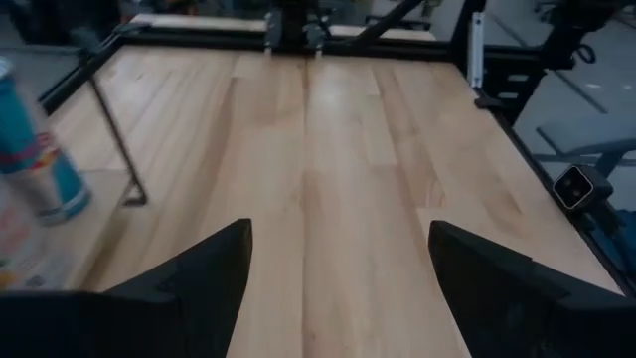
**Fingertips: closer than 200 millimetres to the can at (38,170)?**
No.

